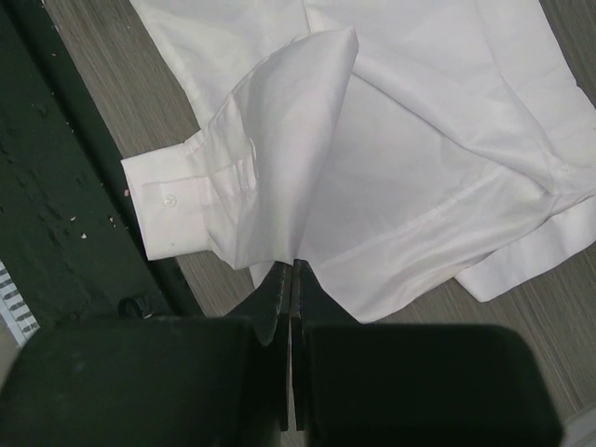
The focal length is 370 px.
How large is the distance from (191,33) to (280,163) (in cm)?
24.6

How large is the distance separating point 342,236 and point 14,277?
0.295 meters

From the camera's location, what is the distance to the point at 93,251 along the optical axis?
325mm

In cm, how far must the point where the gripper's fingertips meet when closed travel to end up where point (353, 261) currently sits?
21.0

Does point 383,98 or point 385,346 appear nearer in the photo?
point 385,346

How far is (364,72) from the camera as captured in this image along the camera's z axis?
348 mm

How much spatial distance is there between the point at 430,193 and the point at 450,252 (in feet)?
0.204

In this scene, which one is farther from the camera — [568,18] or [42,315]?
[568,18]

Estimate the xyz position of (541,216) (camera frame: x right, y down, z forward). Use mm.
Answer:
(249, -7, 371)

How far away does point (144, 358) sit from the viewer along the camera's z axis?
0.108 feet

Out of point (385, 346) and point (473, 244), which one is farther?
point (473, 244)

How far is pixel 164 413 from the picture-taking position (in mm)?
30

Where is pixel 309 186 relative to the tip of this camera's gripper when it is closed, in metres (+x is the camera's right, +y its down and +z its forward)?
(0.007, -0.034, 0.009)

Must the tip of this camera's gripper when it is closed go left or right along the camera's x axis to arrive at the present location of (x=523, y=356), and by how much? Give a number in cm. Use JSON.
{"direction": "right", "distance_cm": 2.4}

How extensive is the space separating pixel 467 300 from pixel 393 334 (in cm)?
37.5

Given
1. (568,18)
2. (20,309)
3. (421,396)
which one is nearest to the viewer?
(421,396)

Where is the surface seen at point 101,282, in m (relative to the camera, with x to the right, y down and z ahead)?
(-0.177, 0.053, 0.325)

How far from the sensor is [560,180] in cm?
36.6

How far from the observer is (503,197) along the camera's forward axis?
0.368 meters

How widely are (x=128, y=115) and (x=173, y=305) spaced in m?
0.179

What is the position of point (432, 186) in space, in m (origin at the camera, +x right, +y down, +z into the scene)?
(0.132, -0.036, 0.359)

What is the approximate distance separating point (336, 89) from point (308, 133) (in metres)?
0.028

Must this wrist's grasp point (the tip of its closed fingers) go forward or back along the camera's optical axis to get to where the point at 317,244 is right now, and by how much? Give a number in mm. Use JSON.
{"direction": "forward", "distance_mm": 199}

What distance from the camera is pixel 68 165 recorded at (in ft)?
1.063

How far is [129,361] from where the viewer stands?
33mm

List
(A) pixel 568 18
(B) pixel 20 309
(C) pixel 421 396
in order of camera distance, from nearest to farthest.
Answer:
(C) pixel 421 396
(B) pixel 20 309
(A) pixel 568 18

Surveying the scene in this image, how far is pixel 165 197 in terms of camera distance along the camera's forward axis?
322 mm
